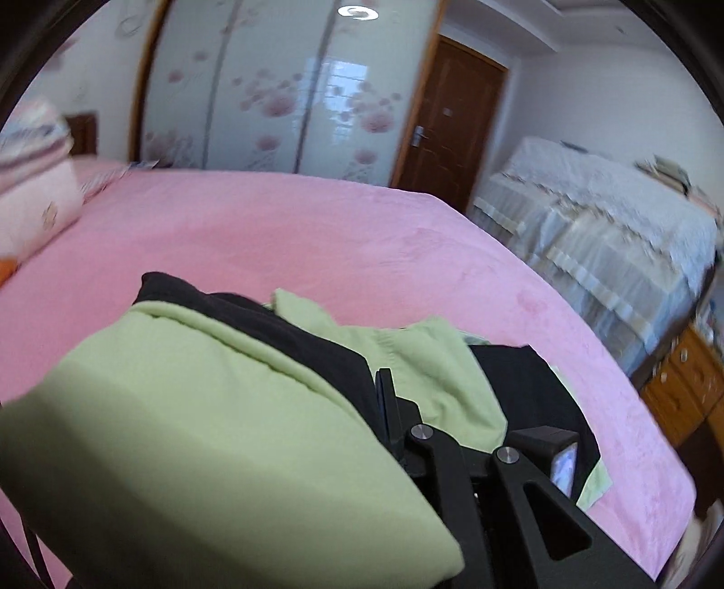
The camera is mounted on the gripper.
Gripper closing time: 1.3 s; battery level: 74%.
Which is closest to the camera between the point at (x=410, y=443) and the point at (x=308, y=177)?
Answer: point at (x=410, y=443)
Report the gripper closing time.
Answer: The gripper closing time is 1.3 s.
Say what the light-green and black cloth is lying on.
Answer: The light-green and black cloth is lying on a bed with a pink cover.
What distance separates the point at (x=425, y=183) from the camera? Report lengths in m. Number only.
Answer: 2.44
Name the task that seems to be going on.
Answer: Folding a garment
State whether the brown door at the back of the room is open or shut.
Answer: The brown door is shut.
Depth-wise, which is further back, the point at (x=351, y=147) or the brown door at (x=444, y=123)?
Answer: brown door at (x=444, y=123)
